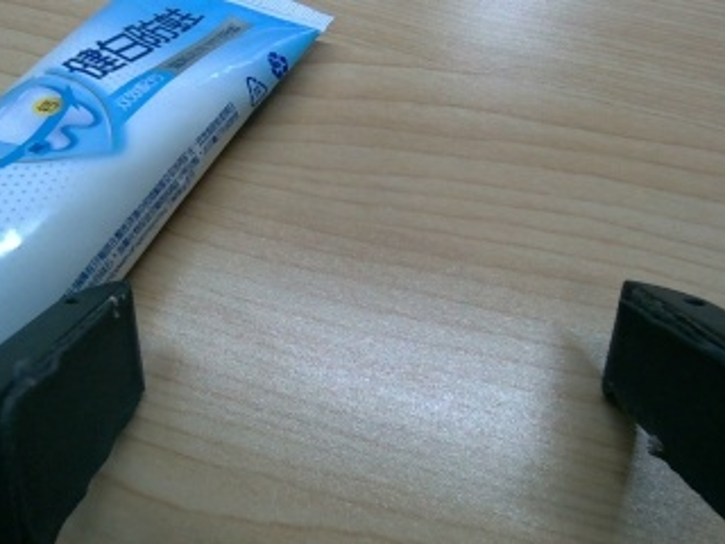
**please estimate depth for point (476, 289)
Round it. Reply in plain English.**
It's about 11 cm away.

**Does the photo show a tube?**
yes

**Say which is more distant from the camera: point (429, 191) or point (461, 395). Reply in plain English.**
Point (429, 191), it's more distant.

